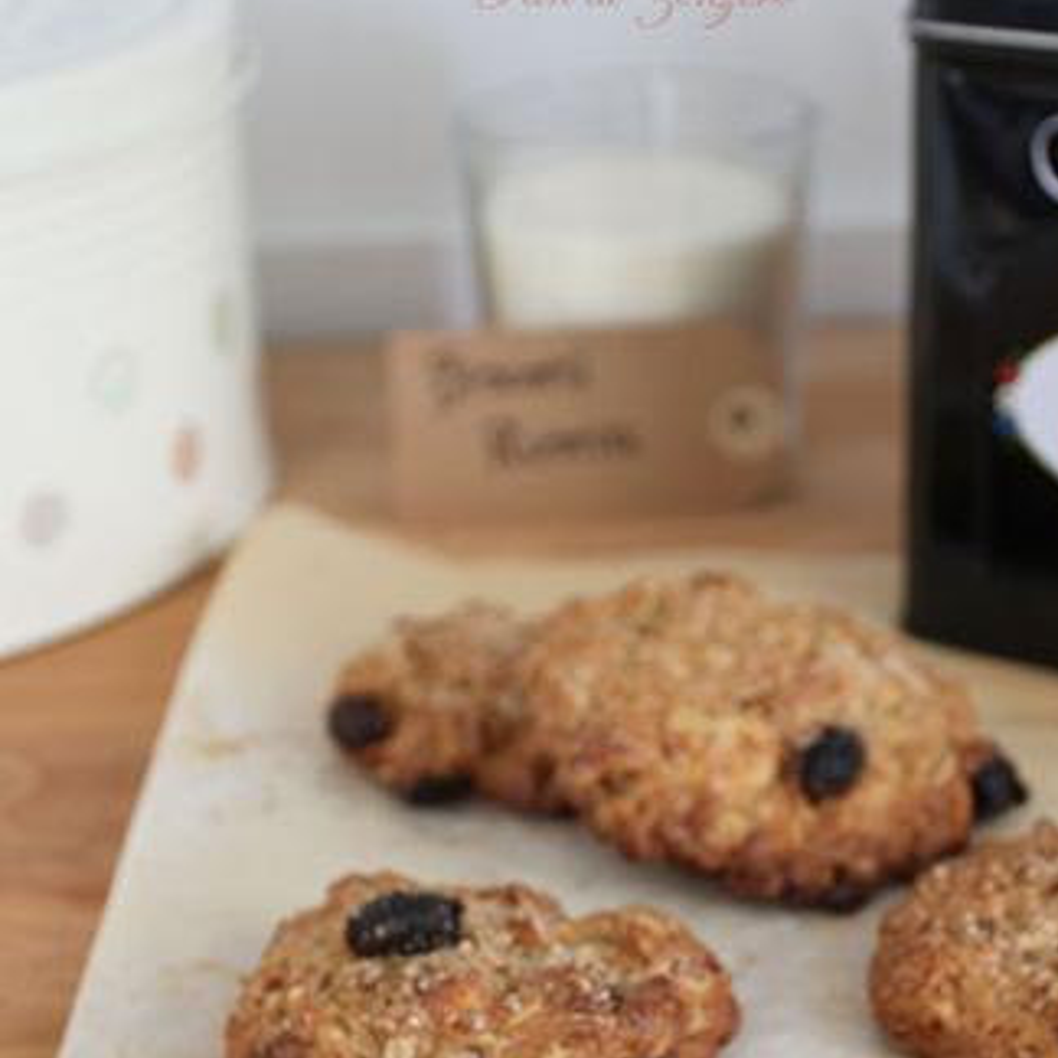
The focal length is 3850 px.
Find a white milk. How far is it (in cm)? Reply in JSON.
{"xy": [631, 240], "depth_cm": 83.1}
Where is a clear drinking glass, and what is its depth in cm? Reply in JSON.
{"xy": [641, 204], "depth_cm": 84.3}
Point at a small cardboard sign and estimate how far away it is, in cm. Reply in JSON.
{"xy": [586, 422], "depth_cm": 84.3}
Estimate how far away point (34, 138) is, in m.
0.745
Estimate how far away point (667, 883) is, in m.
0.717
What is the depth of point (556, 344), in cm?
83.1
